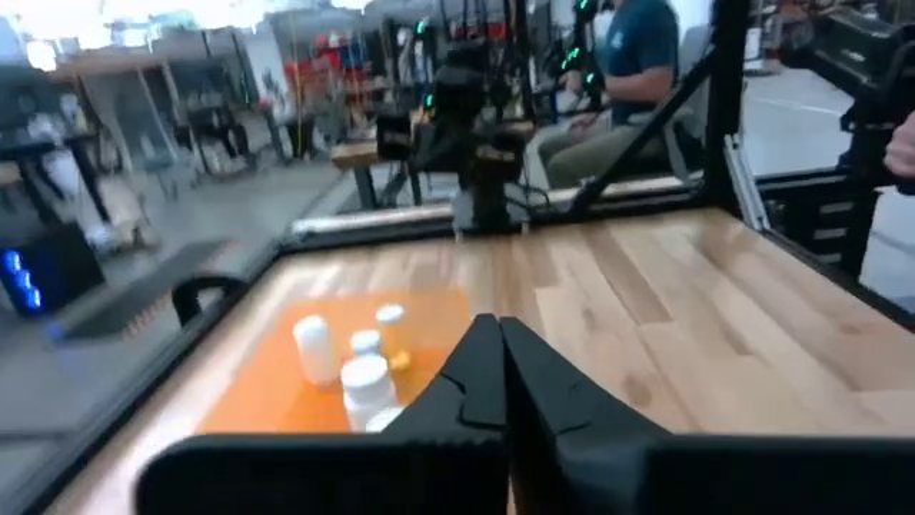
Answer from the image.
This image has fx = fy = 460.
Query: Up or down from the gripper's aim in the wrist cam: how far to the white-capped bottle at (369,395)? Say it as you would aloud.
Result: one hundred fifty-one millimetres down
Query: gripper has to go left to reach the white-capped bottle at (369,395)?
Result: yes
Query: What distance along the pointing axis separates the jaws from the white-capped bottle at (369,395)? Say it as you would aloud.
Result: one hundred eighty-seven millimetres
